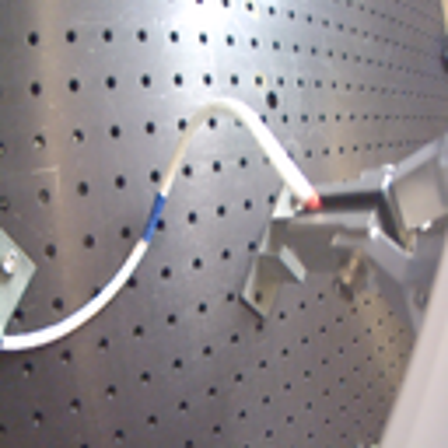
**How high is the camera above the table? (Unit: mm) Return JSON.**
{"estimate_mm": 224}

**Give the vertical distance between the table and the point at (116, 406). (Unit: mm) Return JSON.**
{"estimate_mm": 0}

